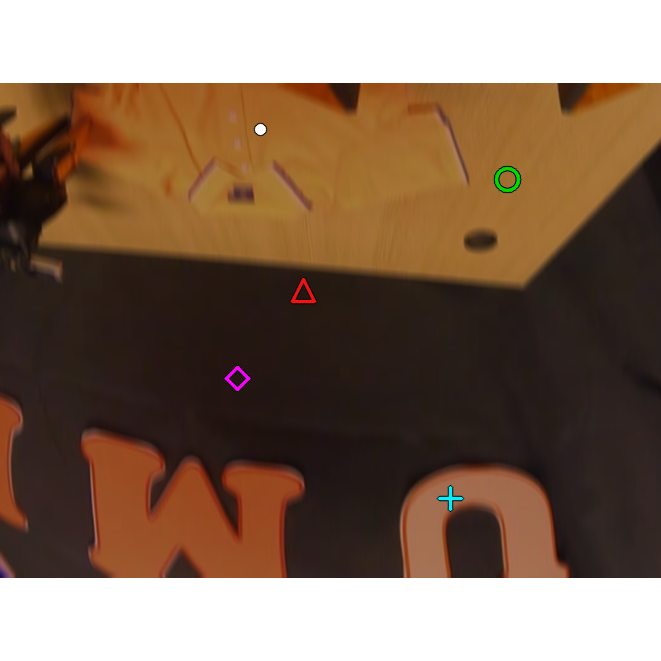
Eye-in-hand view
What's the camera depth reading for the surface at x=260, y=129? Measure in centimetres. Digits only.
39.7
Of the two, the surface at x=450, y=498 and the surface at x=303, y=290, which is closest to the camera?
surface at x=450, y=498
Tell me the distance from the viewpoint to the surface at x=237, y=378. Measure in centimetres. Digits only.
60.6
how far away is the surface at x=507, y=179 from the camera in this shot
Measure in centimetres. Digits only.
43.0
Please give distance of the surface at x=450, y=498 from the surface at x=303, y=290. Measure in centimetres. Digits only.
43.5
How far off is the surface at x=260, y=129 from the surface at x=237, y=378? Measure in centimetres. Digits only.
39.9
